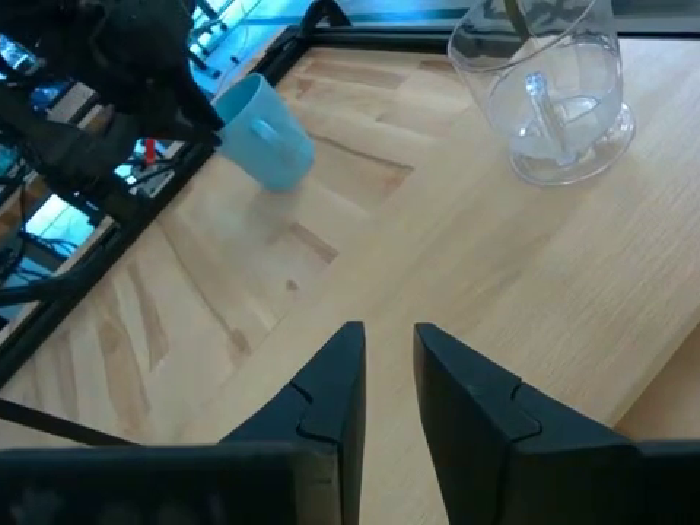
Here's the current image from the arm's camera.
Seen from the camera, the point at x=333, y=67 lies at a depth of 64 centimetres.
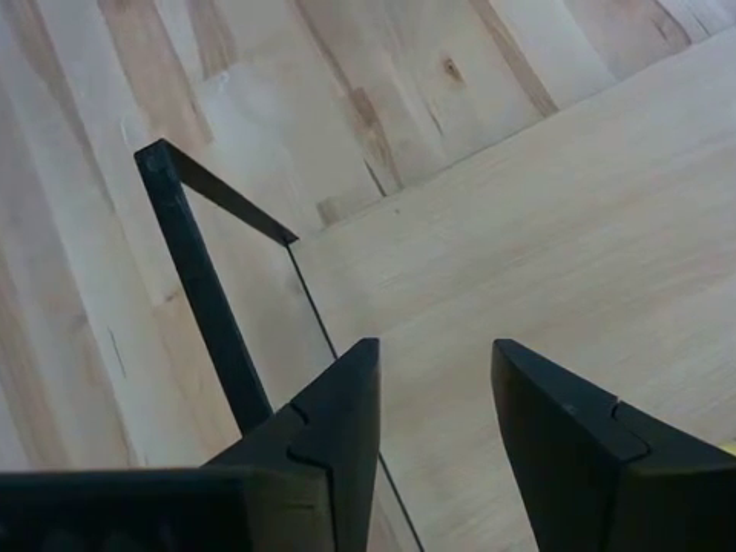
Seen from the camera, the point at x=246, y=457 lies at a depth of 6 centimetres.
